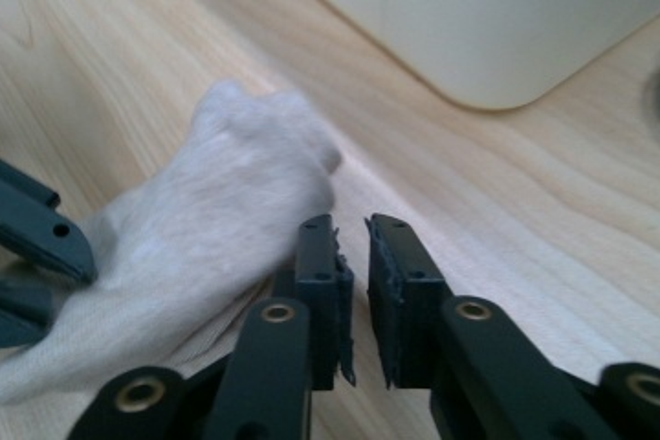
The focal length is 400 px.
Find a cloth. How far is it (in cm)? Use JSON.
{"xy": [191, 239], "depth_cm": 8.2}
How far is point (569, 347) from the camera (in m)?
0.107
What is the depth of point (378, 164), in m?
0.138
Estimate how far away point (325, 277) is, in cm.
6.7
